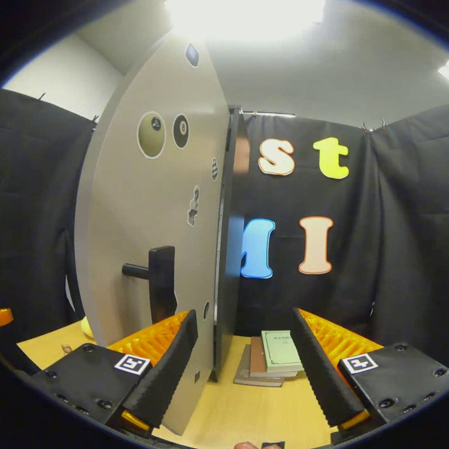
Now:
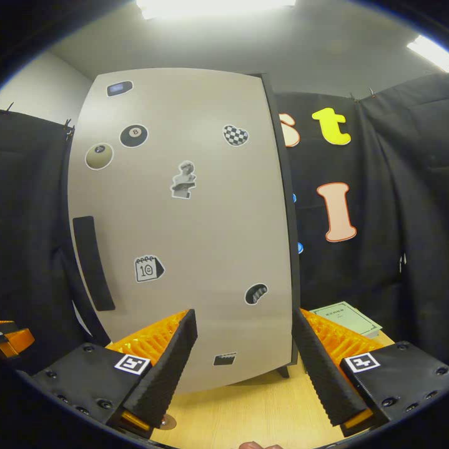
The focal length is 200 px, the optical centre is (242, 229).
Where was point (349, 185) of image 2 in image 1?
[334, 220]
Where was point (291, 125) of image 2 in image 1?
[289, 153]
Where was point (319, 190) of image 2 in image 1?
[302, 221]
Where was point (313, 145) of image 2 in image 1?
[307, 176]
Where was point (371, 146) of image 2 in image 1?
[370, 182]
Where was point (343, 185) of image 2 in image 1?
[327, 220]
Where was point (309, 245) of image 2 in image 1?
[279, 273]
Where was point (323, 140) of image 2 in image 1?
[318, 172]
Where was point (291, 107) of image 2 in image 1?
[294, 134]
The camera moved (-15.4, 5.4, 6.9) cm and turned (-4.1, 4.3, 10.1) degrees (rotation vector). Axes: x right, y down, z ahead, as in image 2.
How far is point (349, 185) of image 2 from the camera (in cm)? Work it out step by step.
Match in image 1: (334, 220)
Lens distortion: too large to triangulate
Estimated depth ≈ 83.3 cm
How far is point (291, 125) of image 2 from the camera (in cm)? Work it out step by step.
Match in image 1: (289, 153)
Lens distortion: too large to triangulate
Estimated depth ≈ 84.1 cm
